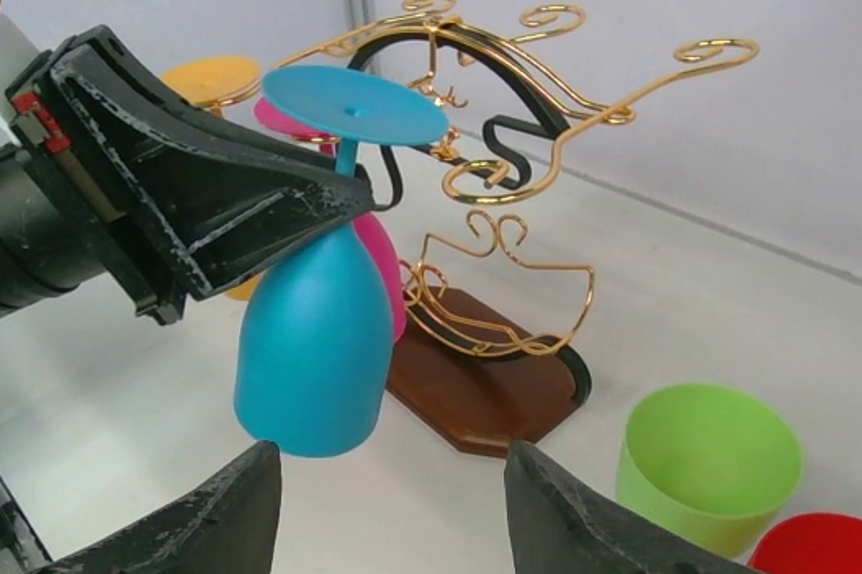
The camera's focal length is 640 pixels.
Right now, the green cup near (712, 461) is 10.8 inches from the gripper tips.
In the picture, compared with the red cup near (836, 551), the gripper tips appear higher.
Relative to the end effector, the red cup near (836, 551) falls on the right.
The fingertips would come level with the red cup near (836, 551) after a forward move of 1.4 inches.
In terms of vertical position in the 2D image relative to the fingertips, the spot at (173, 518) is further down.
